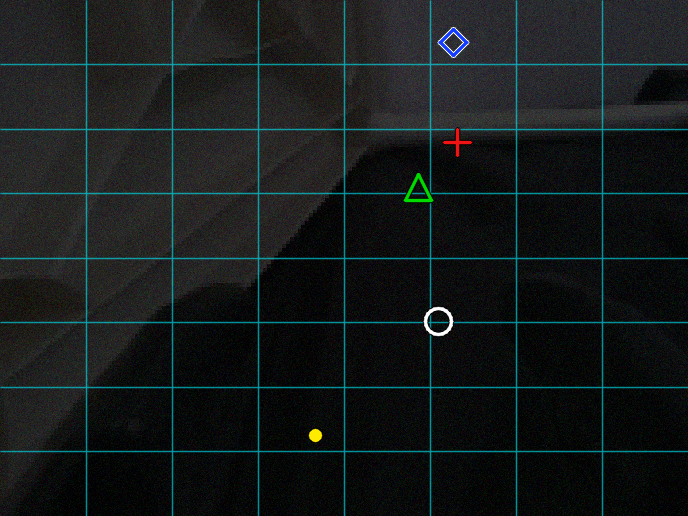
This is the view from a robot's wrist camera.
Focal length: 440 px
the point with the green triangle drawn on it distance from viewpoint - 40.4 cm.
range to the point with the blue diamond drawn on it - 51.8 cm.
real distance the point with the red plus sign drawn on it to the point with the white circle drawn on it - 26.0 cm.
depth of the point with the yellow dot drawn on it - 16.4 cm.
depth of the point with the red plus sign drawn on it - 42.5 cm.
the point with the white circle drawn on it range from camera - 21.7 cm.
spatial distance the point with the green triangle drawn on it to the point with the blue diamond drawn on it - 23.1 cm.
